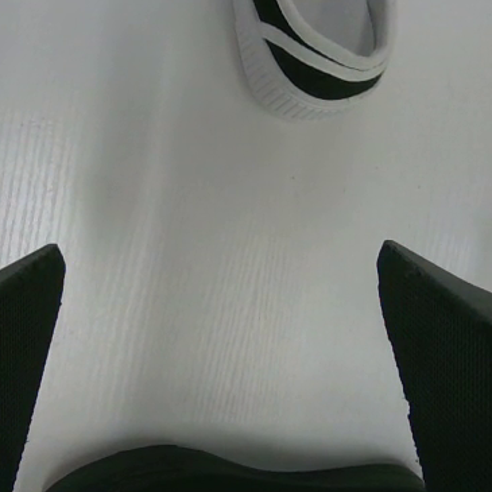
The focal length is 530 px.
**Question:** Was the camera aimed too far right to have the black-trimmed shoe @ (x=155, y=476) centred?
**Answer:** Yes

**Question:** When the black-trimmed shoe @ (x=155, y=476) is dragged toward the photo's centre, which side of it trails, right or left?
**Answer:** Left

